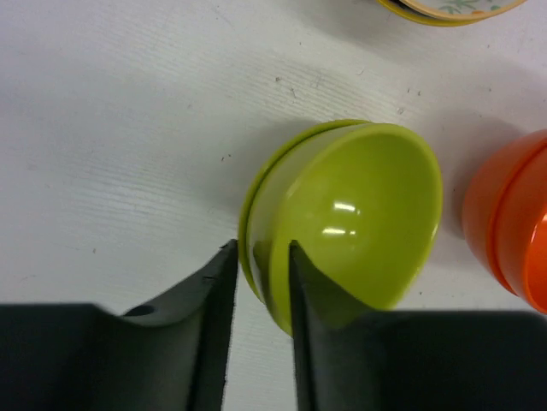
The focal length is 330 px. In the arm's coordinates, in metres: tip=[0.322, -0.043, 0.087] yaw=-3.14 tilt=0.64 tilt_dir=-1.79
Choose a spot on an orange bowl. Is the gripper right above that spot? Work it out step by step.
Orange bowl: at (521, 223)
Going straight down, the gripper lands at: (260, 262)
Offset right in the image ≈ 0.135 m
Offset up in the image ≈ 0.013 m
Image right, in the arm's axes = (cos(yaw), sin(yaw)) = (cos(-3.14), sin(-3.14)) = (-1.000, -0.002)
Image up, in the arm's axes = (-sin(yaw), cos(yaw)) = (0.002, -1.000)
Move = offset right × image right + offset up × image up = 0.135 × (-1.000, -0.002) + 0.013 × (0.002, -1.000) = (-0.135, -0.013) m
Target = tip + move = (0.322, -0.043) + (-0.135, -0.013) = (0.187, -0.056) m
Length of the move = √((-0.135)² + (-0.013)²) = 0.136 m
Lined up (within 0.02 m)? 0.136 ≥ 0.02, so no
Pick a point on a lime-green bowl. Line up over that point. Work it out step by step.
Lime-green bowl: at (352, 190)
Going straight down, the gripper lands at: (260, 262)
Offset right in the image ≈ 0.062 m
Offset up in the image ≈ 0.023 m
Image right, in the arm's axes = (cos(yaw), sin(yaw)) = (cos(-3.14), sin(-3.14)) = (-1.000, -0.002)
Image up, in the arm's axes = (-sin(yaw), cos(yaw)) = (0.002, -1.000)
Move = offset right × image right + offset up × image up = 0.062 × (-1.000, -0.002) + 0.023 × (0.002, -1.000) = (-0.062, -0.023) m
Target = tip + move = (0.322, -0.043) + (-0.062, -0.023) = (0.260, -0.066) m
Length of the move = √((-0.062)² + (-0.023)²) = 0.066 m
Lined up before moving (within 0.02 m)? 0.066 ≥ 0.02, so no
